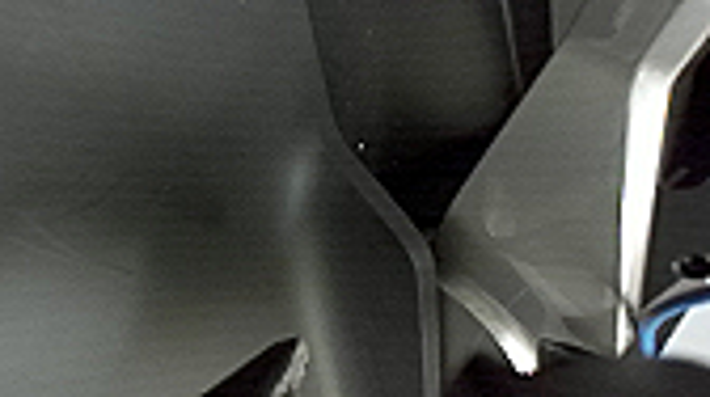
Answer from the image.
Am I right that the spot at (213, 331) is closer to the camera than the spot at (407, 69), or not?
Answer:
yes
Range to the spot at (572, 99)?
Answer:
roughly 11.5 centimetres
what depth is the spot at (581, 31) at
Answer:
roughly 10.9 centimetres
